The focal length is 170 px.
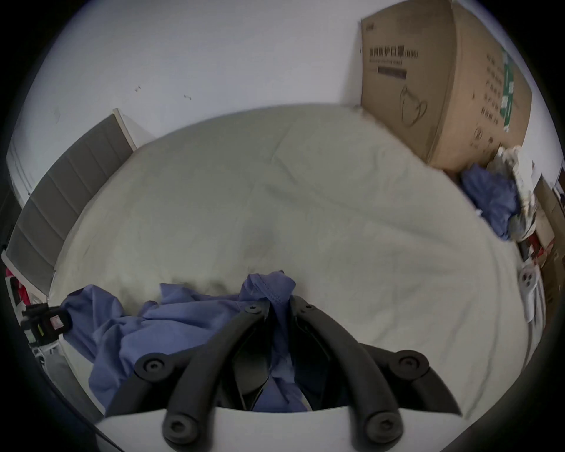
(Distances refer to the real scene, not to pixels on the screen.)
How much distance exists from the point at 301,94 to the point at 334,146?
573mm

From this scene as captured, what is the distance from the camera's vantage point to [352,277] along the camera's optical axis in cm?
17.8

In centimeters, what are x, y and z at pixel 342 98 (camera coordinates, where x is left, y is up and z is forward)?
(-30.8, 66.3, 66.8)

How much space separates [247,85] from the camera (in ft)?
2.088

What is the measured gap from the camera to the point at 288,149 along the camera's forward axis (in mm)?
366

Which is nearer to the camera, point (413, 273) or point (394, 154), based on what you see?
point (413, 273)

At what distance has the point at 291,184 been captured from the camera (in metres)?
0.285

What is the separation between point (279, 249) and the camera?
211 millimetres

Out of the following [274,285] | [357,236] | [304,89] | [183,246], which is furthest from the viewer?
[304,89]

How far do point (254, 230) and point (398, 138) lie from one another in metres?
0.524

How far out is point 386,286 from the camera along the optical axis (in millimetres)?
164

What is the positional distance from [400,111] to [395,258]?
508mm

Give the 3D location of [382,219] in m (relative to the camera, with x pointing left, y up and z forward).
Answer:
(-0.149, 0.011, 0.221)

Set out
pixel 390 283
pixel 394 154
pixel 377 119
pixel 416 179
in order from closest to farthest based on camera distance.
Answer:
pixel 390 283, pixel 416 179, pixel 394 154, pixel 377 119

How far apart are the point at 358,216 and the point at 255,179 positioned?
19.4 cm

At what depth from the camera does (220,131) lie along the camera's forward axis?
53.2 centimetres

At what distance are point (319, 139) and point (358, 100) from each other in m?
0.602

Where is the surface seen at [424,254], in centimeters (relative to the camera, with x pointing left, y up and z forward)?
(-19.9, -3.9, 17.7)

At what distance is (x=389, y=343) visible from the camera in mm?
125

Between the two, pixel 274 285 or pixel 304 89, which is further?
pixel 304 89

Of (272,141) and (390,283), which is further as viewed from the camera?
(272,141)

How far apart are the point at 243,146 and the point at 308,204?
0.273 metres

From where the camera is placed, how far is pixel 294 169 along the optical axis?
1.021 ft
